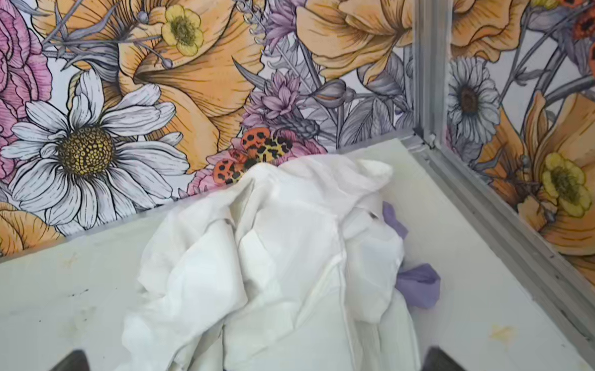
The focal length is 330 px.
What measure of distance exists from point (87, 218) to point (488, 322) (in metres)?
0.630

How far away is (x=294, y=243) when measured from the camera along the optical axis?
31.7cm

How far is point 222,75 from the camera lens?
1.639 ft

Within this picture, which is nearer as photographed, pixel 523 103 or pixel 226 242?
pixel 226 242

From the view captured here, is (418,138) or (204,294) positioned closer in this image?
(204,294)

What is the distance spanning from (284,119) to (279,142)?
0.042 meters

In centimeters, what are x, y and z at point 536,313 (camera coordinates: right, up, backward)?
(21.3, -10.8, -33.8)

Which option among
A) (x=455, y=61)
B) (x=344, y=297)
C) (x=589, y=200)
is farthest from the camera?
(x=455, y=61)

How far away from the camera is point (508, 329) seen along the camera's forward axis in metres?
0.331

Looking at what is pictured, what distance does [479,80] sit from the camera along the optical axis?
1.549ft

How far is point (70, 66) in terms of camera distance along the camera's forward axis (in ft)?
1.456

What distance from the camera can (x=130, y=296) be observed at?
0.442m

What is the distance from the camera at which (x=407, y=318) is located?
0.304m

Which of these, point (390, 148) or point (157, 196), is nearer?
point (390, 148)

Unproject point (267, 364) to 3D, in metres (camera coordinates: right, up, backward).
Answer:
(-0.028, -0.142, -0.287)

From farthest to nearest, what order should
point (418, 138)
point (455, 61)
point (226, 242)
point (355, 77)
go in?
1. point (418, 138)
2. point (355, 77)
3. point (455, 61)
4. point (226, 242)

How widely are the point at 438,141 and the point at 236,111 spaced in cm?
35.0

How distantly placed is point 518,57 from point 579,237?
0.619ft

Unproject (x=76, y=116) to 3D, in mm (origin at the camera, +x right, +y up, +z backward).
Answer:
(-350, 101, -483)

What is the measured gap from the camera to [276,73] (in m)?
0.518

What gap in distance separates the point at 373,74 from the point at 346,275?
13.90 inches

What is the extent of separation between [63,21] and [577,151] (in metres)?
0.614

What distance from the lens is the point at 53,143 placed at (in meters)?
0.499
